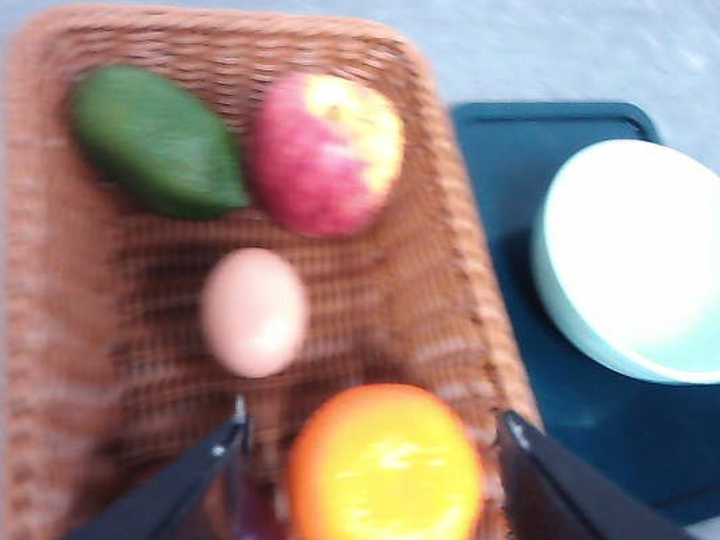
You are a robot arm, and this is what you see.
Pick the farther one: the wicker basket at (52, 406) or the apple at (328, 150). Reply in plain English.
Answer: Measured from the camera, the farther of the wicker basket at (52, 406) and the apple at (328, 150) is the apple.
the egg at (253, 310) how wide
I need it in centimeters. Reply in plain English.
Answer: The width of the egg at (253, 310) is 4.6 centimeters.
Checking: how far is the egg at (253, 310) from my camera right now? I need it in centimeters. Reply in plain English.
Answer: The egg at (253, 310) is at a depth of 26.0 centimeters.
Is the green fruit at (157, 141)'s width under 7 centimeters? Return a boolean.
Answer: True
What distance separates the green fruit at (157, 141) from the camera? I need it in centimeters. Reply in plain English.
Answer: The camera sees the green fruit at (157, 141) at a depth of 26.5 centimeters.
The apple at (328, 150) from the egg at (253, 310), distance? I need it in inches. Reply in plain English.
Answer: Measured point to point, the apple at (328, 150) and the egg at (253, 310) are 3.0 inches apart.
